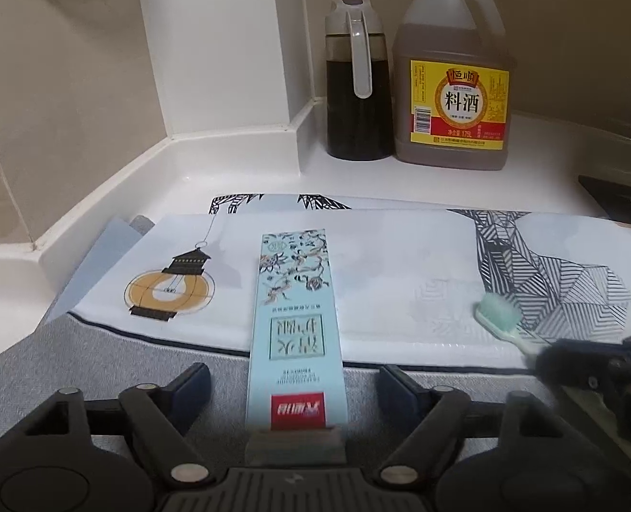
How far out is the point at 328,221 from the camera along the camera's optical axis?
0.27 metres

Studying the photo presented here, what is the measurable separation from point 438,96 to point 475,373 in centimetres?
29.0

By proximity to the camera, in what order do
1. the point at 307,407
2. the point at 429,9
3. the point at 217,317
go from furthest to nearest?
the point at 429,9
the point at 217,317
the point at 307,407

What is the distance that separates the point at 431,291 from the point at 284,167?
230 mm

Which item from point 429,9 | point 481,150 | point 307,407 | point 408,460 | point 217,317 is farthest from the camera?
point 481,150

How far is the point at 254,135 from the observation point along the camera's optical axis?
0.36 m

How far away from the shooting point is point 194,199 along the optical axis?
33.8 centimetres

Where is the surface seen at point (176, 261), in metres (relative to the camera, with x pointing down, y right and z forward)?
(0.003, -0.101, 0.249)

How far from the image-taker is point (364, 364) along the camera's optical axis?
16.4cm

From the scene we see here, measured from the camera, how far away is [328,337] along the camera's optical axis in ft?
0.58

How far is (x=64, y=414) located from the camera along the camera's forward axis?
74 millimetres

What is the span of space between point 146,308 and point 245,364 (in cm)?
8.5

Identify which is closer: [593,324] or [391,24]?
[593,324]

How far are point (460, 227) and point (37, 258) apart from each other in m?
0.31

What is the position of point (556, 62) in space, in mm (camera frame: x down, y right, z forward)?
(-271, 327, 351)

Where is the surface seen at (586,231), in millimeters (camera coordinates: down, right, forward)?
(-24, 211, 221)

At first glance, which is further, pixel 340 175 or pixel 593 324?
pixel 340 175

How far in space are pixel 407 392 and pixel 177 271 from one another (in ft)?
0.60

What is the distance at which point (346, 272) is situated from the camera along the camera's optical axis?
8.78 inches

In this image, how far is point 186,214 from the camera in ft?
1.00

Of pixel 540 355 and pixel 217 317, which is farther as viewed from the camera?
pixel 217 317

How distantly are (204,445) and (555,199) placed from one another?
0.38 metres

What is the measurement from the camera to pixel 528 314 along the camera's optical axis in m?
0.18
